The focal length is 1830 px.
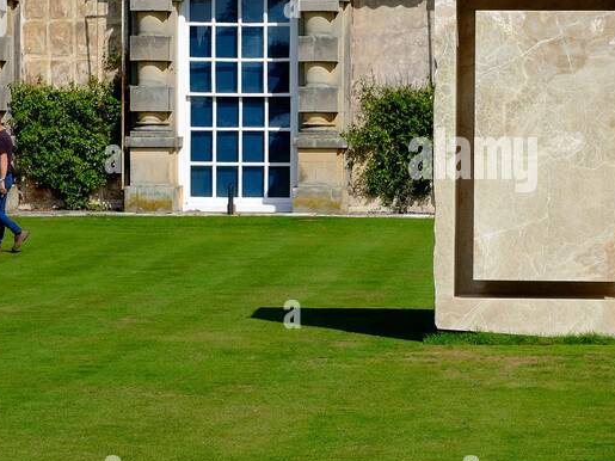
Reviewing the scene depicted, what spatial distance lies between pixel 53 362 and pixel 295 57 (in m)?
19.8

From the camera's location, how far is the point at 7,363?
1604 centimetres

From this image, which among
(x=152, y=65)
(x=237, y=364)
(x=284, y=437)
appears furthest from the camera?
(x=152, y=65)

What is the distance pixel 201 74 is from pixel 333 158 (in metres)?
3.14

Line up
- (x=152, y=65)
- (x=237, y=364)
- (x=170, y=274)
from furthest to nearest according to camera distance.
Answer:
(x=152, y=65), (x=170, y=274), (x=237, y=364)

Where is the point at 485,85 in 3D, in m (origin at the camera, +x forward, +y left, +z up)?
(17.14, -1.67, 1.36)

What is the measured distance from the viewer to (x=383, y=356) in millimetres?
16326

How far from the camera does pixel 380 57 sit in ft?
116

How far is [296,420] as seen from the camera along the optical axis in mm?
13447

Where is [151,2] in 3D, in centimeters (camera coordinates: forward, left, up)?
(3513, 295, 431)

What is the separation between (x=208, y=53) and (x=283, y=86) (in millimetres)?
1620

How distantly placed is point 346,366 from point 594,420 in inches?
122

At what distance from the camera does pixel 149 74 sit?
115 feet

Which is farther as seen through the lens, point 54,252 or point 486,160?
point 54,252

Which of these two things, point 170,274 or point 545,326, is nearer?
point 545,326

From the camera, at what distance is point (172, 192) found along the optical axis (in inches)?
1384

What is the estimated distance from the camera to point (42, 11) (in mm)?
36202

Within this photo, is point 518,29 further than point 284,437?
Yes

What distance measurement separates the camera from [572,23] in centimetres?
1714

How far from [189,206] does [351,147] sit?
340 centimetres

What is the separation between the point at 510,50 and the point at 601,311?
2.61 metres

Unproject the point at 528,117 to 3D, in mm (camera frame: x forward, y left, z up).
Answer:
(17219, -2082, 1067)

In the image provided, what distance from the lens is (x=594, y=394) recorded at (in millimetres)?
14342
